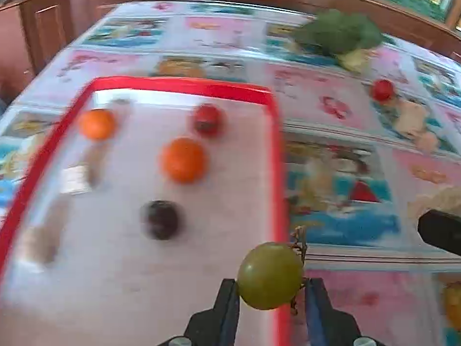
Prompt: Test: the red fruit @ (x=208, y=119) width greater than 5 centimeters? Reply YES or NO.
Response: NO

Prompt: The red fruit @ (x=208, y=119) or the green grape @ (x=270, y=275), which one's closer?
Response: The green grape

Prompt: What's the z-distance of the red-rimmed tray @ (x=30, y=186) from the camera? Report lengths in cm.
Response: 18.3 centimeters

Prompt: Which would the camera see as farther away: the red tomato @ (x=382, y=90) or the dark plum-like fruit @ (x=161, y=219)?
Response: The red tomato

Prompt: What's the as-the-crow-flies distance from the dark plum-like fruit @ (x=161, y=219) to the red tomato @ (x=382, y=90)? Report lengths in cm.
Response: 33.0 centimeters

